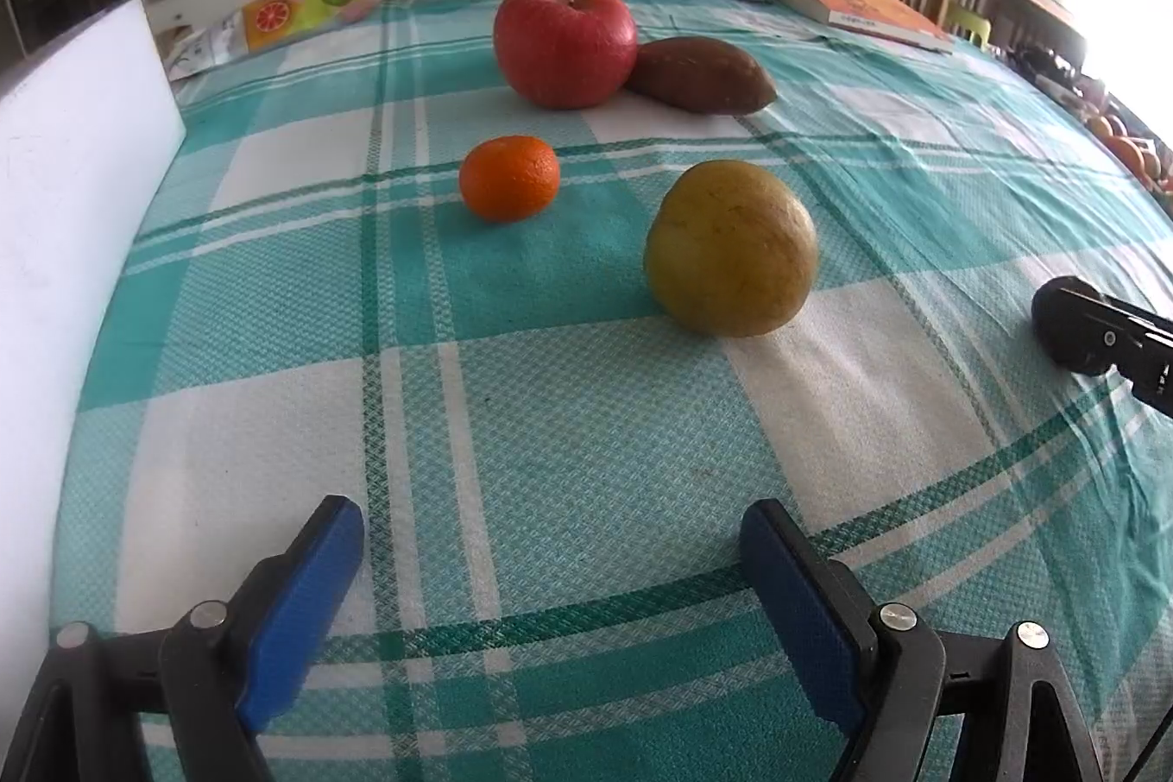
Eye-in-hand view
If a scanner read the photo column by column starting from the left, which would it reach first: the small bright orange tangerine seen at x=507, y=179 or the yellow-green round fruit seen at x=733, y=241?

the small bright orange tangerine

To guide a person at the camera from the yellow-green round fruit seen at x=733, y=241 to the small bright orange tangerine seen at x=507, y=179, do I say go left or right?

left

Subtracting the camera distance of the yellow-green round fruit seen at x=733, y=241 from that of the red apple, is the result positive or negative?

positive

